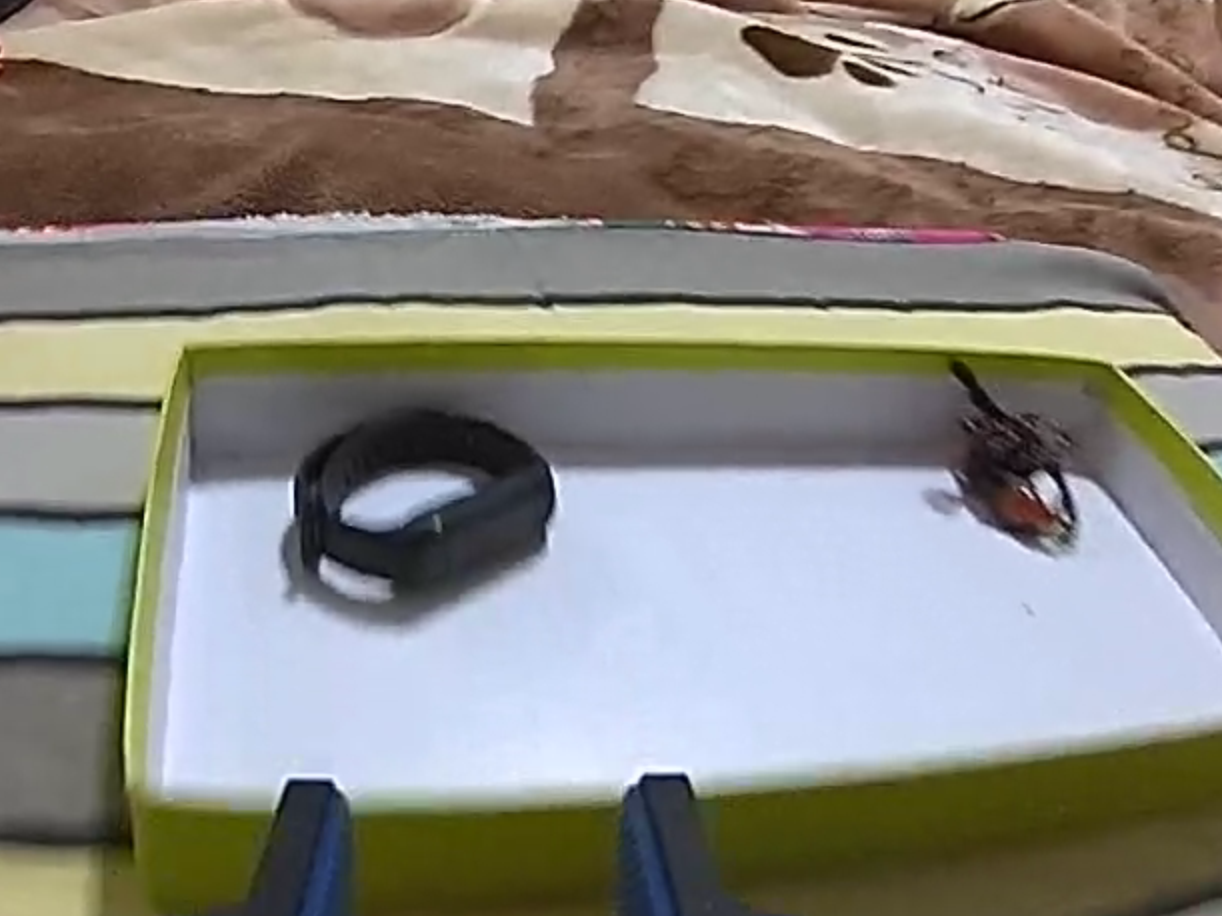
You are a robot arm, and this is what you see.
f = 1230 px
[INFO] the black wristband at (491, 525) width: 2.4 in.
